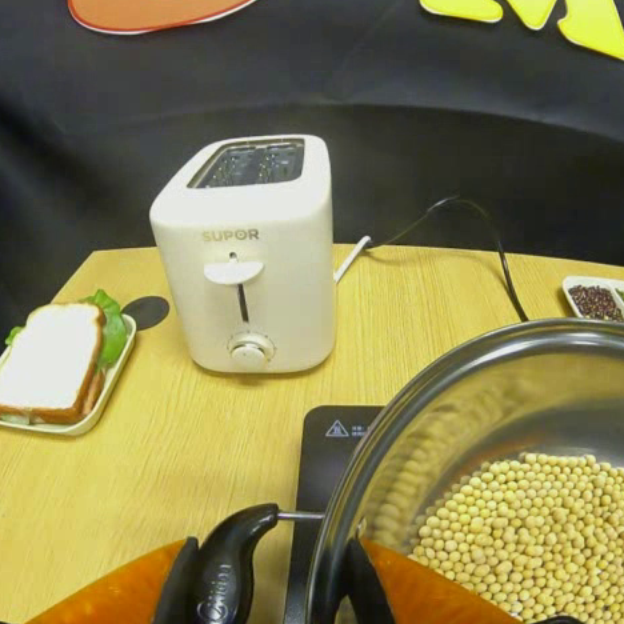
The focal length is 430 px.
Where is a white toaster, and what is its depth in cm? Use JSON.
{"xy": [239, 214], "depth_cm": 24.0}
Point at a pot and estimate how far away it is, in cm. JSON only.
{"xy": [559, 387], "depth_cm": 19.1}
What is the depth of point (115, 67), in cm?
37.3
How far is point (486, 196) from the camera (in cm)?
48.7
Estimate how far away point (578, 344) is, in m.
0.175
